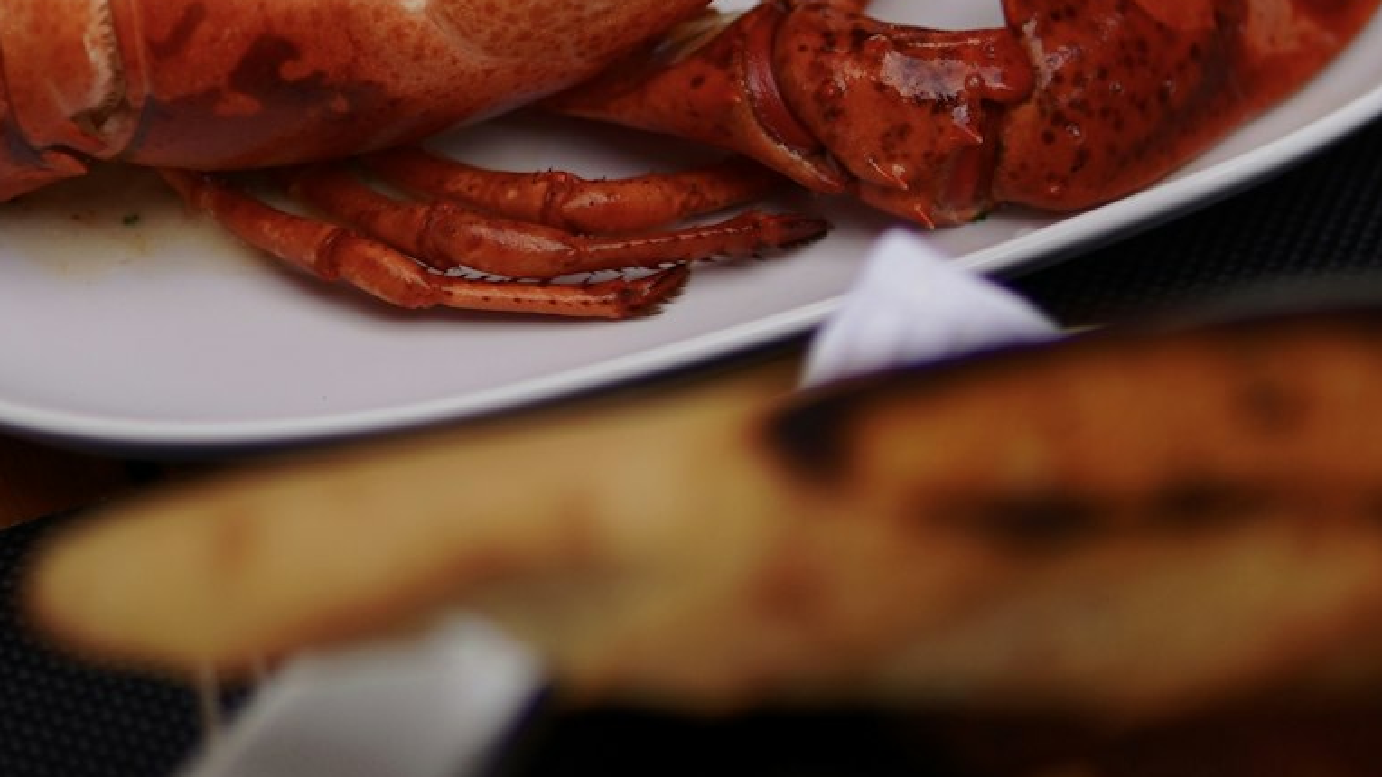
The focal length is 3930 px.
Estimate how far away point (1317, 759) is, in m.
0.477
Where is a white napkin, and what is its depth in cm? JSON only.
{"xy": [916, 311], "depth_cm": 52.5}
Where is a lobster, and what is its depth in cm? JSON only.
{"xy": [649, 51], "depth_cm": 67.1}
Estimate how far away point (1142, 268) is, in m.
0.633
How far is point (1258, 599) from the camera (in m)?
0.452
